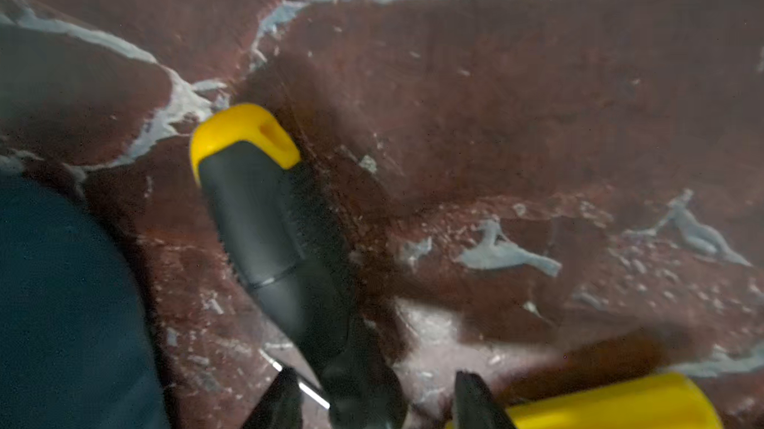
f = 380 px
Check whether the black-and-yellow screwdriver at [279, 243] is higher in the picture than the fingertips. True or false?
true
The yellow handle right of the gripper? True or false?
true
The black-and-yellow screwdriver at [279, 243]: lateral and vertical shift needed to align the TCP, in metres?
0.022 to the left, then 0.038 up
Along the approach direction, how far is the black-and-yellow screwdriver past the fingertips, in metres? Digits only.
0.007
